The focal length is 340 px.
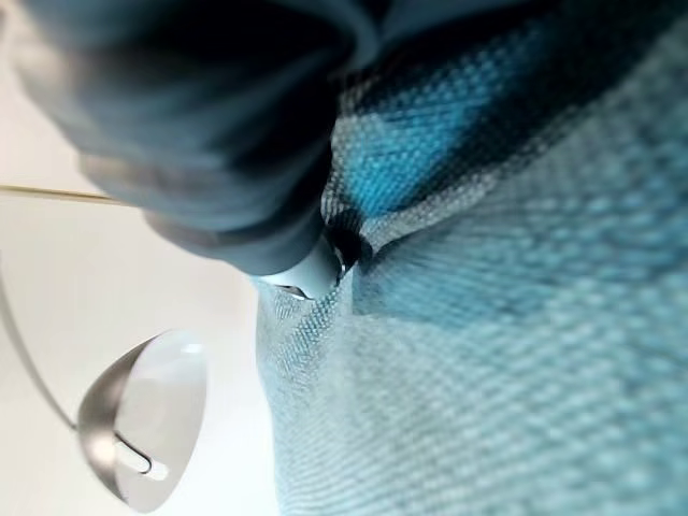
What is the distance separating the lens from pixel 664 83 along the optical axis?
0.043 m

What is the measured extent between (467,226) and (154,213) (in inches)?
2.59

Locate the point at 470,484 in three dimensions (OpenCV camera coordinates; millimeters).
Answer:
(26, 38, 61)

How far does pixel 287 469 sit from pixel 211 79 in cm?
13.3

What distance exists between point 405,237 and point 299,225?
1.08 inches

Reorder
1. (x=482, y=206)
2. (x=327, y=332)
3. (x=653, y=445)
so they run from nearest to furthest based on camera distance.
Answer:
(x=653, y=445)
(x=482, y=206)
(x=327, y=332)

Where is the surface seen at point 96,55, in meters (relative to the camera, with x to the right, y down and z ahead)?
(-0.030, -0.028, 0.044)

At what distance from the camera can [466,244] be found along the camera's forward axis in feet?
0.219

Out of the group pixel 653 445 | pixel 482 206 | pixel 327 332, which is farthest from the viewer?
pixel 327 332

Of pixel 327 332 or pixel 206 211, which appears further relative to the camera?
pixel 327 332

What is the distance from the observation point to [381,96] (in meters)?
0.077

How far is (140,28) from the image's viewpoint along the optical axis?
0.042 m

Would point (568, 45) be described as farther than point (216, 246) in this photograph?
No

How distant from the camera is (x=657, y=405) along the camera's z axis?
42 millimetres

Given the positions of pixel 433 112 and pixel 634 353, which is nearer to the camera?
pixel 634 353

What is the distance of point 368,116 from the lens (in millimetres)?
80

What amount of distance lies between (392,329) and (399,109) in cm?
5.2

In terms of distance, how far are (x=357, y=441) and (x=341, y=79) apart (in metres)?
0.091

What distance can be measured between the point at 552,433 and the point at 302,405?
8.9cm

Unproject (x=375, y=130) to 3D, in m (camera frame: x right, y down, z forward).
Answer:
(0.011, -0.034, 0.081)

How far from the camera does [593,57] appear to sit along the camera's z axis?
0.051m

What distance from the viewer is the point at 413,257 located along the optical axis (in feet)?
0.259

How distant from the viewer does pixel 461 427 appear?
6.5 cm
